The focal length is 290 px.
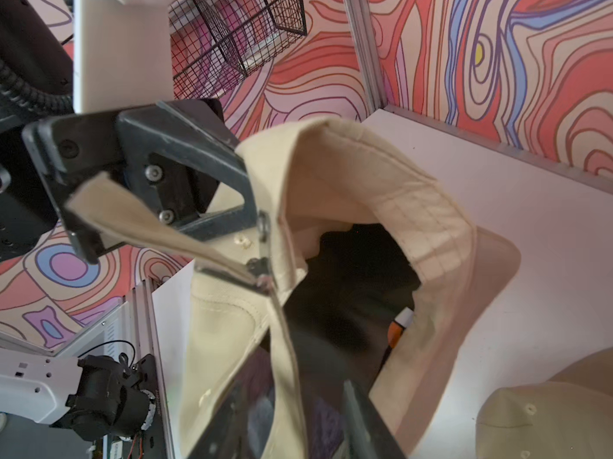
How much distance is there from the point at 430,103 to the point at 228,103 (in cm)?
44.0

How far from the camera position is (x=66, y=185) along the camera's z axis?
0.126 meters

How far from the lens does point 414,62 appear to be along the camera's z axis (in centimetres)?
62.3

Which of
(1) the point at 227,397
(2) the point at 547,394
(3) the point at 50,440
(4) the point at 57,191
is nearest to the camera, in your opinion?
(1) the point at 227,397

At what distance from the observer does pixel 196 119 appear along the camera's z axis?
0.460 ft

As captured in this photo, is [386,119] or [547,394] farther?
[386,119]

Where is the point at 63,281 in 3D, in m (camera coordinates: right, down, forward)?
(-0.533, 0.107, 0.621)

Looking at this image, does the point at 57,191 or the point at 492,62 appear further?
the point at 492,62

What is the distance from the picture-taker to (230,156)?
0.406ft

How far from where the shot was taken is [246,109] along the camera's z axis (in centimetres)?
64.1

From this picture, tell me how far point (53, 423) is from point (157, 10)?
1.596 feet

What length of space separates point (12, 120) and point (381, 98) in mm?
747

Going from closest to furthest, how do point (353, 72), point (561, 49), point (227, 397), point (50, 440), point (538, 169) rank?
point (227, 397)
point (561, 49)
point (538, 169)
point (50, 440)
point (353, 72)

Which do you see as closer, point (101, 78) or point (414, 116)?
point (101, 78)

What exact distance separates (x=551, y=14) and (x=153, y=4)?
49.8 centimetres

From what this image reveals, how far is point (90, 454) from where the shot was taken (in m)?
0.479

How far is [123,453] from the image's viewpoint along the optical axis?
448 mm

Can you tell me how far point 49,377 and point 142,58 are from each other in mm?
421

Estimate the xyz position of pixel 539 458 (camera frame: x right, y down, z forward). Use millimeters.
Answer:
(201, 184, 257)

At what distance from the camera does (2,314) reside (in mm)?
589

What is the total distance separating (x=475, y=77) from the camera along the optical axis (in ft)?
1.734

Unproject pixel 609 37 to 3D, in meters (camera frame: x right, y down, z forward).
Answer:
(0.361, -0.213, 0.360)

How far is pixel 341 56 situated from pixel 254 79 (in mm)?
215
